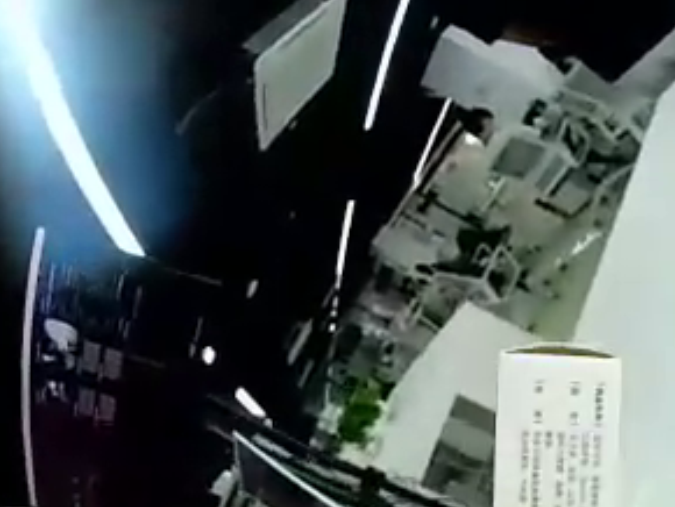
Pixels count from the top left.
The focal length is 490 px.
<question>Estimate the true distance between the spot at pixel <415, 277> and the spot at pixel <666, 405>. (in inches) Digits only.</question>
<answer>182.7</answer>
<question>Please estimate how far the spot at pixel <487, 56> lies from the spot at pixel <145, 368>. (in inches) Digits only.</question>
<answer>162.9</answer>
<question>Depth estimate for the spot at pixel <566, 384>, please. (in inches) Digits only.</question>
<answer>3.9</answer>
<question>Verify: the spot at pixel <666, 405> has smaller depth from the camera than the spot at pixel <487, 56>. Yes or no?</question>
<answer>yes</answer>
<question>Work out how far the spot at pixel <543, 433> is from the camera's viewpoint. (in inches) Digits only.</question>
<answer>3.8</answer>
<question>Is the spot at pixel <145, 368> set back farther from the camera than the spot at pixel <382, 291>? Yes or no?</question>
<answer>no</answer>
<question>Measure how far the spot at pixel <543, 433> and the spot at pixel <566, 384> are from each other. (in inches) Digits only.</question>
<answer>0.5</answer>
<question>Say the depth of the spot at pixel <415, 277>. (in inches) Digits only.</question>
<answer>194.5</answer>
